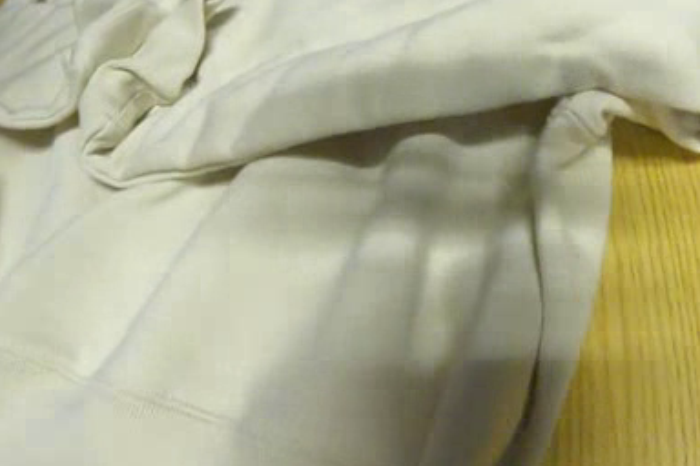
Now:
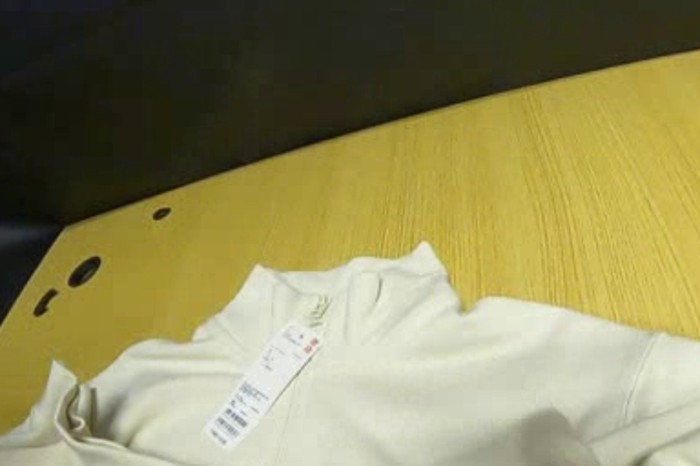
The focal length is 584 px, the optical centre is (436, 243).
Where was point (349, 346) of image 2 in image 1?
out of view
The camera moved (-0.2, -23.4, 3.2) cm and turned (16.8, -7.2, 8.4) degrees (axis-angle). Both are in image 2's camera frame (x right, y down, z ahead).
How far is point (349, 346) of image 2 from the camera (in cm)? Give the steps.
Match in image 1: out of view, so can't triangulate
Depth by eye ≈ 40.2 cm
